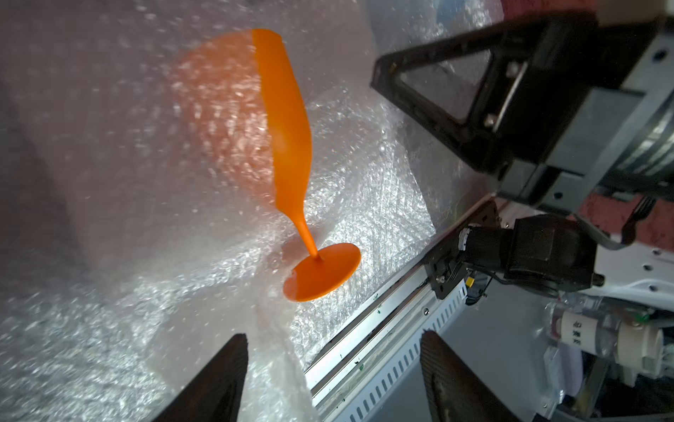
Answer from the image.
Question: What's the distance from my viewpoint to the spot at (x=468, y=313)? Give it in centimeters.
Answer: 41 centimeters

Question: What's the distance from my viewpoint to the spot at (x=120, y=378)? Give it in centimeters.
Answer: 18 centimeters

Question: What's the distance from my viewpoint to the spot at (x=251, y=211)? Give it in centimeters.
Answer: 22 centimeters

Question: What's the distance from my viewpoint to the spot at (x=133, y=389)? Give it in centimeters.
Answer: 18 centimeters

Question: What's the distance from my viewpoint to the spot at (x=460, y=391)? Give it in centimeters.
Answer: 7 centimeters

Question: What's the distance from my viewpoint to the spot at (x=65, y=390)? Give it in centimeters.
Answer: 16 centimeters

